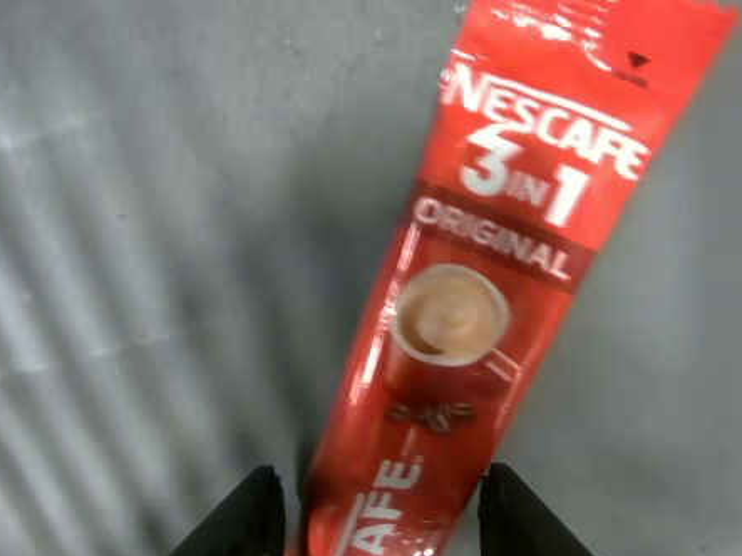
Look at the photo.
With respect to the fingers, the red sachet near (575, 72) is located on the right.
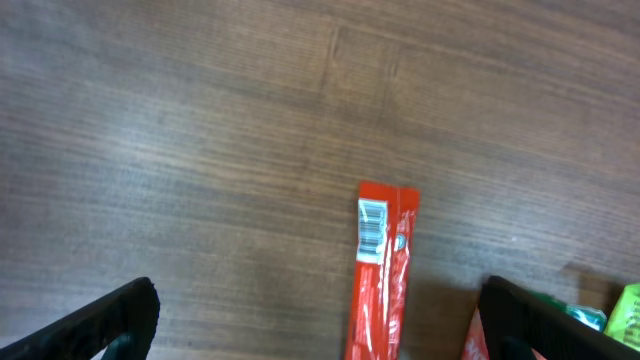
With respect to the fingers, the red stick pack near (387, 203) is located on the right.
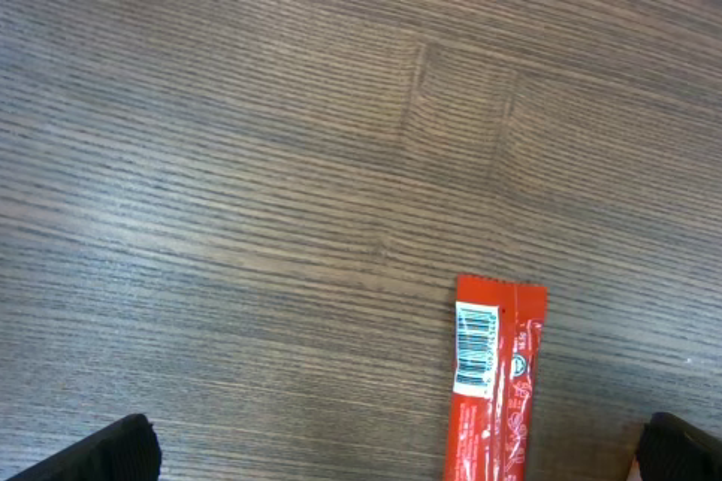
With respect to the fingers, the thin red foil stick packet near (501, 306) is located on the right.
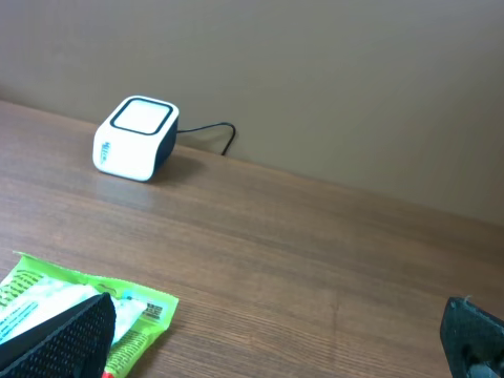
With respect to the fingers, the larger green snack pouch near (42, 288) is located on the left.
